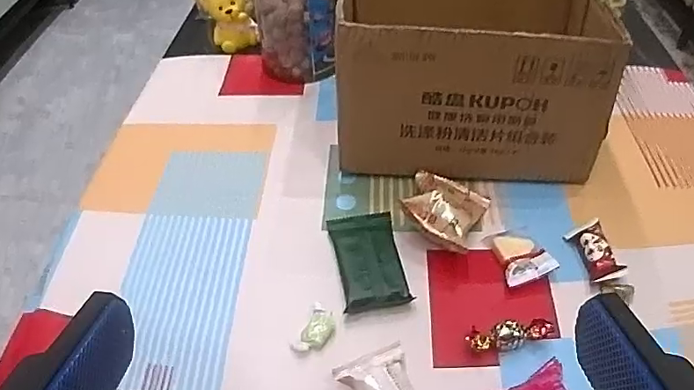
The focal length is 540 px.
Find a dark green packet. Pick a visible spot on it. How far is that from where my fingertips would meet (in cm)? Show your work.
Where the fingertips would meet: at (353, 284), depth ≈ 13.1 cm
Dark green packet: at (368, 258), depth ≈ 41.2 cm
Ahead = object depth - fingertip depth = 41.2 - 13.1 = 28.1 cm
Right of the fingertips ≈ 1.0 cm
Down from the fingertips ≈ 5.4 cm
Straight-line distance = √(ahead² + right² + down²) = √(28.1² + 1.0² + 5.4²) = 28.6 cm
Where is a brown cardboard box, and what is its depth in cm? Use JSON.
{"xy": [465, 71], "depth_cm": 40.5}
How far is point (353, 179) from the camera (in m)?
0.489
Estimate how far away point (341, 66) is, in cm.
41.2
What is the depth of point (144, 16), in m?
1.635
